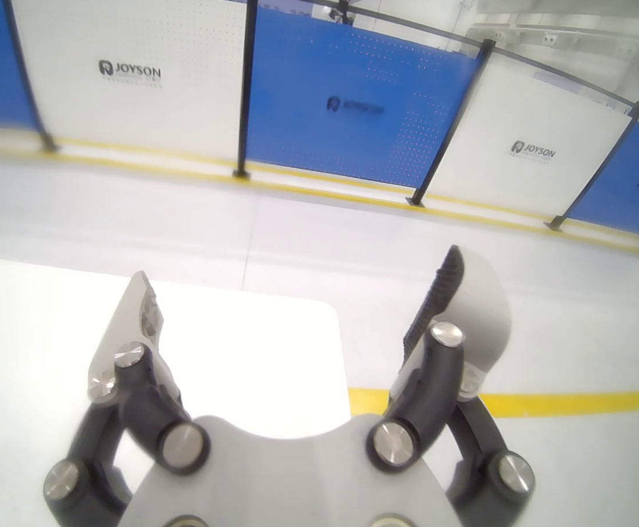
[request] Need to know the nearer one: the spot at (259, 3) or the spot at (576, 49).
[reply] The spot at (259, 3).
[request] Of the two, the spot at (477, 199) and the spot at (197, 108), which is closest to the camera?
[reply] The spot at (197, 108), by the look of it.
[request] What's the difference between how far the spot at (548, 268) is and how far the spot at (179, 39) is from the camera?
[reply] That's about 1.8 feet.
